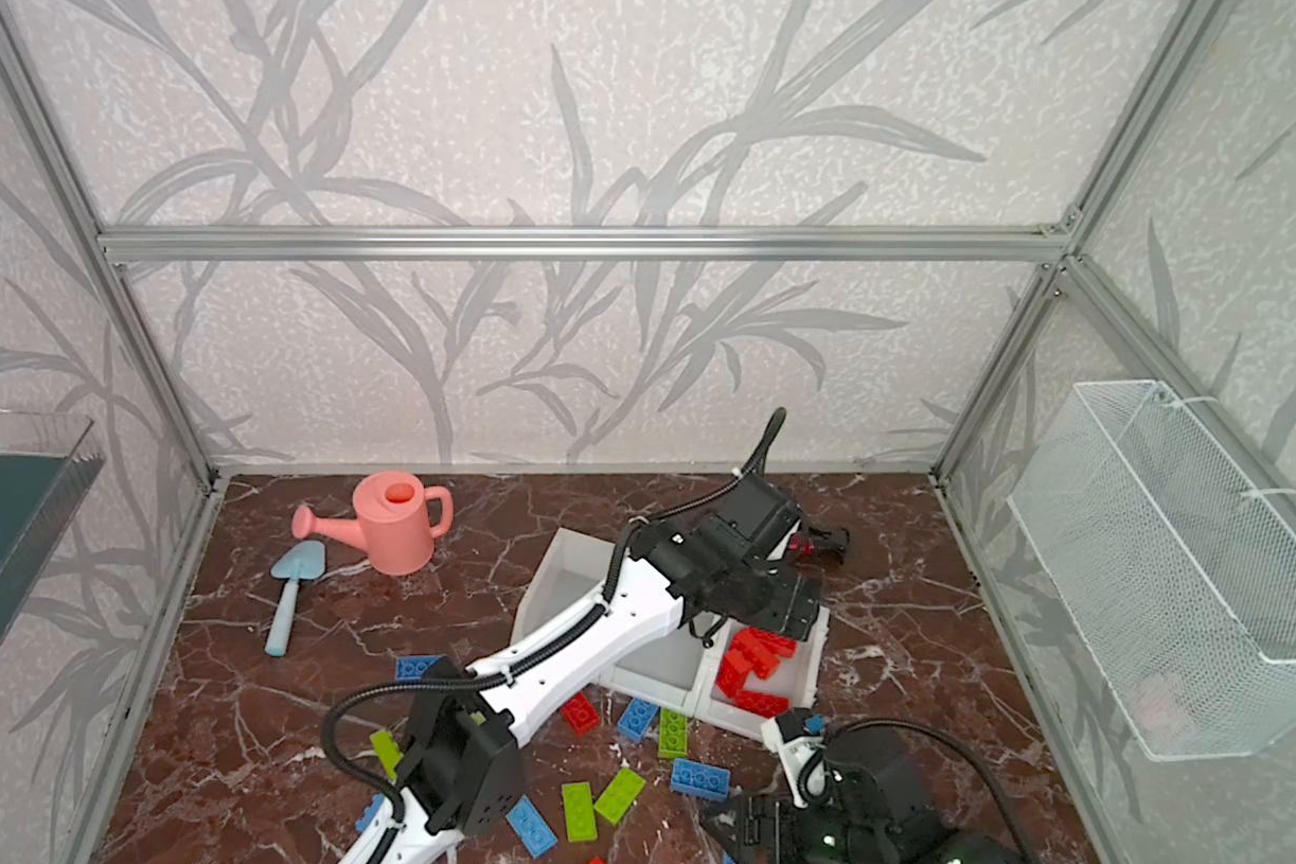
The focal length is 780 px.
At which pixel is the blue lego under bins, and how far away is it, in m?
(635, 720), 0.942 m
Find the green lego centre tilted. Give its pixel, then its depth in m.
(617, 795), 0.891 m
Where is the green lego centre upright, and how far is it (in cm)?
(579, 811), 88.5 cm
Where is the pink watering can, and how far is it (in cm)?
(398, 521), 102.6 cm
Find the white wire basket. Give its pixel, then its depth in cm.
(1223, 629), 63.0 cm
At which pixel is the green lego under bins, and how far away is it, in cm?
(673, 723), 93.9 cm
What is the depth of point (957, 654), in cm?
102.4
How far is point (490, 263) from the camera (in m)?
1.01
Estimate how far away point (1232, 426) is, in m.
0.76
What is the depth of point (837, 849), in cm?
69.2
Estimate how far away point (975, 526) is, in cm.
121.4
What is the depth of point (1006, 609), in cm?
112.3
